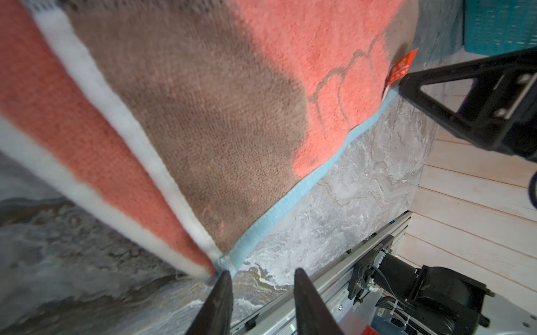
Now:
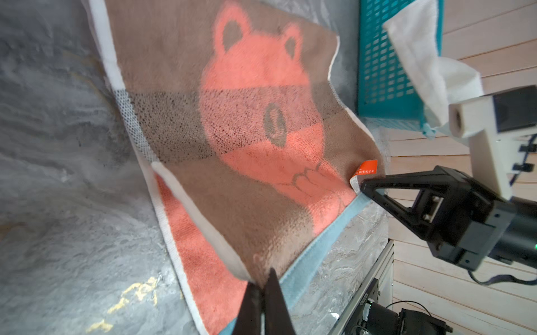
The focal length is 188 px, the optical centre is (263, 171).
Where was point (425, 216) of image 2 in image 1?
moved
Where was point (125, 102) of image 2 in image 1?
out of view
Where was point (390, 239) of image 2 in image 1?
[408, 211]
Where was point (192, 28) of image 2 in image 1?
out of view
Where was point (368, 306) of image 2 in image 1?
[383, 254]
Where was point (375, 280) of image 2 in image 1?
[390, 236]
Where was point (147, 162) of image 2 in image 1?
out of view
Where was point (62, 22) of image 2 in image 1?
out of view
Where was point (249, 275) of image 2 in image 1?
moved
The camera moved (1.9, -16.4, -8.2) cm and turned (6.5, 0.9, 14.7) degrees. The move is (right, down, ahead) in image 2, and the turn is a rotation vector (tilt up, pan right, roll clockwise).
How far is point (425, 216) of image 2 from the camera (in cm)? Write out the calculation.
In image 1: it moved, so can't triangulate
Estimated depth ≈ 20.5 cm
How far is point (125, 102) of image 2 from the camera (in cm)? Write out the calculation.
In image 1: out of view, so can't triangulate
Estimated depth ≈ 11.1 cm
